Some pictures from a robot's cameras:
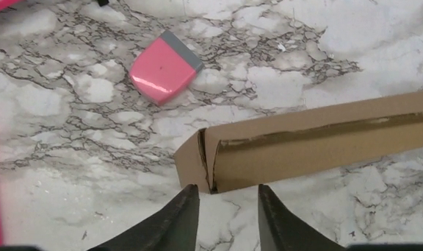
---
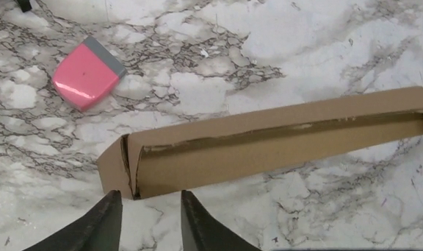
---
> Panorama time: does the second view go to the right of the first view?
Yes.
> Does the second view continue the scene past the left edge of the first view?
No.
